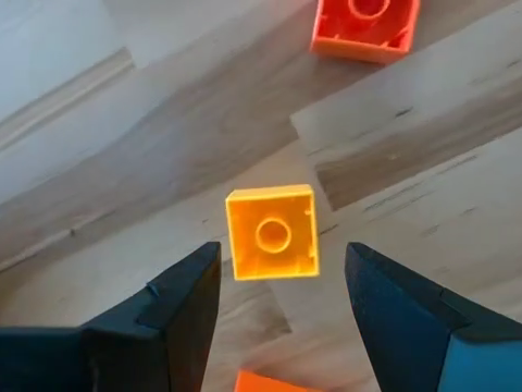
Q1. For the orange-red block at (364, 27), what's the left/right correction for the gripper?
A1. 0.025 metres right.

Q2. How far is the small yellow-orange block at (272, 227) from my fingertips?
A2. 0.025 metres.

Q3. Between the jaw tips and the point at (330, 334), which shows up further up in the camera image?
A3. The jaw tips.

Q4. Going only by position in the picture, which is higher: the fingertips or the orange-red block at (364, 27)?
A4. The orange-red block at (364, 27).

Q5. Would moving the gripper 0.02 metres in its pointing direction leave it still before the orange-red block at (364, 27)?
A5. Yes.

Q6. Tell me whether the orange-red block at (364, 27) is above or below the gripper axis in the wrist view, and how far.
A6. 0.069 metres up.

